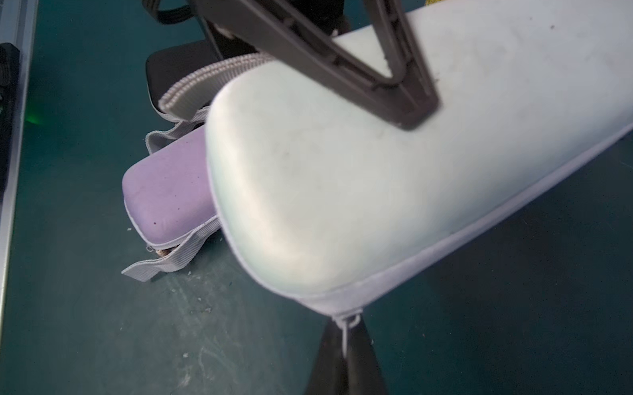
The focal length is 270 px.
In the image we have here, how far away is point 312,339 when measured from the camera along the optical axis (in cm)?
22.6

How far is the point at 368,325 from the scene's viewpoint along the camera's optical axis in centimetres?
22.7

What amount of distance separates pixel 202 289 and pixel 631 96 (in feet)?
0.947

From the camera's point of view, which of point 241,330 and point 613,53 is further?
point 241,330

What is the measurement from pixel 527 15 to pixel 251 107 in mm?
120

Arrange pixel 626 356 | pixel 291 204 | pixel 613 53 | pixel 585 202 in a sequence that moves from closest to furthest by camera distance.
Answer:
pixel 291 204, pixel 613 53, pixel 626 356, pixel 585 202

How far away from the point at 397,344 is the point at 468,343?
5.7 cm

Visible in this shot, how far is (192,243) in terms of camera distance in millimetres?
232

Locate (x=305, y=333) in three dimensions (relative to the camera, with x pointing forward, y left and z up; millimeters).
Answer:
(227, 8, -102)

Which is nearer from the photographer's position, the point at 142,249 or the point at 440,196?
the point at 440,196

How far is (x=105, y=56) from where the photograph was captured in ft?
1.156

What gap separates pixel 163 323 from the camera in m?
0.237

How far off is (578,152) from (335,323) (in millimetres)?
105

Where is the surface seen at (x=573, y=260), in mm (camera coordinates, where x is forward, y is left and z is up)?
(233, -237, -54)

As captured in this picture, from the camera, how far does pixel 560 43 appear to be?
0.098 metres

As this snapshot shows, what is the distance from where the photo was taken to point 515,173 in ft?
0.277

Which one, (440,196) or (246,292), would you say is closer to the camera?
(440,196)

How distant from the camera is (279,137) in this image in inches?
3.19

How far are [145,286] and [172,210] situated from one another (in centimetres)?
7.6

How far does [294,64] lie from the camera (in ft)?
0.277

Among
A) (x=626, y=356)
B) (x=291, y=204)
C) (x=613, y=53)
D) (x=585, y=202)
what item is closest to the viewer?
(x=291, y=204)

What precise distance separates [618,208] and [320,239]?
13.74 inches

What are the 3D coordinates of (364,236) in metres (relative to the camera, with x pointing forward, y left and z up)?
(0.074, -0.013, -0.010)
